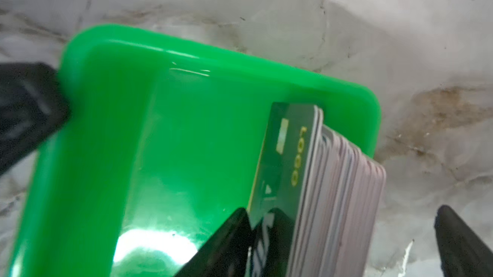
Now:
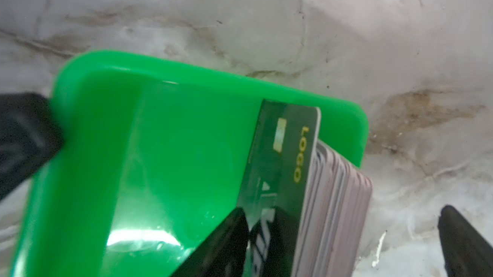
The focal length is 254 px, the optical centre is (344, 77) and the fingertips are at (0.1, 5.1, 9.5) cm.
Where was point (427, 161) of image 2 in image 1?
[457, 165]
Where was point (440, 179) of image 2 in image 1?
[472, 185]
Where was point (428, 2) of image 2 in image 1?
out of view
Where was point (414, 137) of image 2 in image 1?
[443, 138]
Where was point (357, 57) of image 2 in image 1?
[380, 52]
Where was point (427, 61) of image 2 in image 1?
[455, 55]
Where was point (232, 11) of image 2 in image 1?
[255, 8]
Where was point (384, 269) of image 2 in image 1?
out of view
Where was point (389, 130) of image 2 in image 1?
[415, 130]
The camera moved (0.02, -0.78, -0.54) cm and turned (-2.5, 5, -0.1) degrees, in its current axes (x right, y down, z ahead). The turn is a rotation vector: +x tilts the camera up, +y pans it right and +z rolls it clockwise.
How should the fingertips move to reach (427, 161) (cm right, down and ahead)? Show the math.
Same point in image 1: (457, 165)
Lens distortion: small
Without the rotation = (457, 165) rotated by (2.5, -5, 0.1) degrees = (430, 150)
Parallax in y = 150 − 161 = -11 px
Pixels from centre = 150 − 77 = 73 px
Depth = (focal length × move down − pixels from centre × move ahead) / parallax = (254 × (-0.78) − 73 × (-0.54)) / (-11) = (-198.12 − (-39.42)) / (-11) = -158.7 / (-11) = 14.4 cm
Right of the camera ≈ 4.7 cm
Down from the camera ≈ 4.5 cm
From the fingertips = (right, down, depth) − fingertips = (4.7, 4.5, 14.4) − (0.1, 5.1, 9.5) = (4.6, -0.6, 4.9) cm
Would the fingertips close on that exact spot? no
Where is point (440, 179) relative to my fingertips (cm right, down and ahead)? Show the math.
Same point in image 1: (472, 185)
Lens distortion: small
Without the rotation = (472, 185) rotated by (2.5, -5, 0.1) degrees = (443, 169)
Parallax in y = 169 − 179 = -10 px
Pixels from centre = 169 − 77 = 92 px
Depth = (focal length × move down − pixels from centre × move ahead) / parallax = (254 × (-0.78) − 92 × (-0.54)) / (-10) = (-198.12 − (-49.68)) / (-10) = -148.44 / (-10) = 14.8 cm
Right of the camera ≈ 5.6 cm
Down from the camera ≈ 5.5 cm
From the fingertips = (right, down, depth) − fingertips = (5.6, 5.5, 14.8) − (0.1, 5.1, 9.5) = (5.5, 0.4, 5.3) cm
Would the fingertips close on that exact spot? no
